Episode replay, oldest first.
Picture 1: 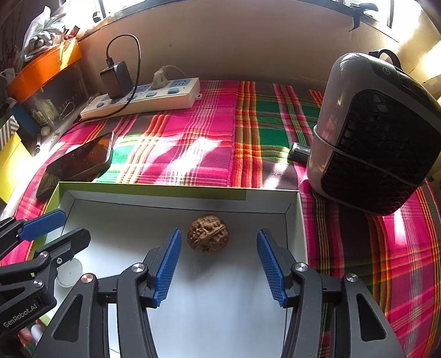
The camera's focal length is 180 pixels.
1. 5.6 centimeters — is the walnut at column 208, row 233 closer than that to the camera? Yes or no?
No
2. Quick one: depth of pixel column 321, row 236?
13.2 centimeters
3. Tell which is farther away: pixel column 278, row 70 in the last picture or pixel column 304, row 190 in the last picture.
Pixel column 278, row 70 in the last picture
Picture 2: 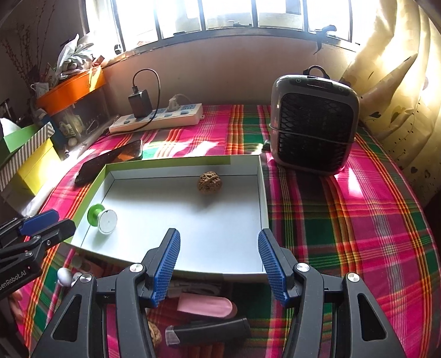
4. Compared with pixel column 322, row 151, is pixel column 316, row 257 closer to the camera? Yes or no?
Yes
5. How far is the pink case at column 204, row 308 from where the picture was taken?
11.4 centimeters
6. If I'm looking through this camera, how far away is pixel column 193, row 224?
19.8 centimeters
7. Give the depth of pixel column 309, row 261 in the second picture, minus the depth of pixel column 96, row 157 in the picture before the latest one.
-4.4 centimeters
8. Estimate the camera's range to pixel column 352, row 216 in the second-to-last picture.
13.8 centimeters
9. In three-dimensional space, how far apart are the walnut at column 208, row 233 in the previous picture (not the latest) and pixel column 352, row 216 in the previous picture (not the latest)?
13.8 centimeters
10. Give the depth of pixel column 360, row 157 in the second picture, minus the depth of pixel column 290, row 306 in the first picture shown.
20.2 centimeters
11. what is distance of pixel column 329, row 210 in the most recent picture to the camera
19.4 centimeters
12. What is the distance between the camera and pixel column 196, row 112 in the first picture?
25.6 centimeters
